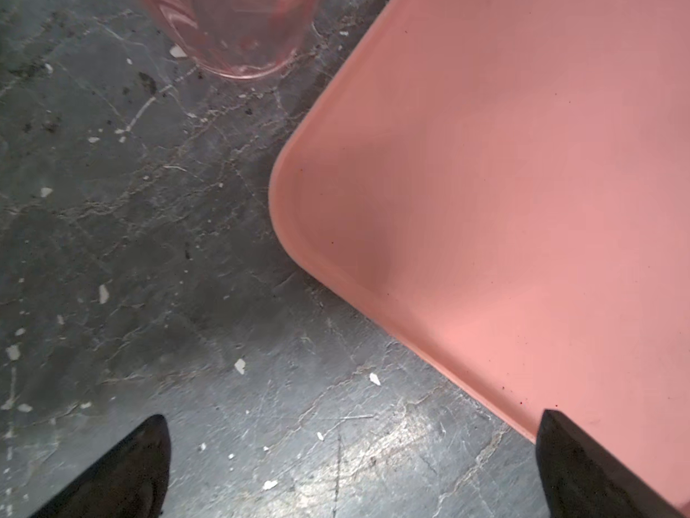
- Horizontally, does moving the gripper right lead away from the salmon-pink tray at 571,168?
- nope
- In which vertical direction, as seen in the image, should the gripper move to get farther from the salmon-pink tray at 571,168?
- down
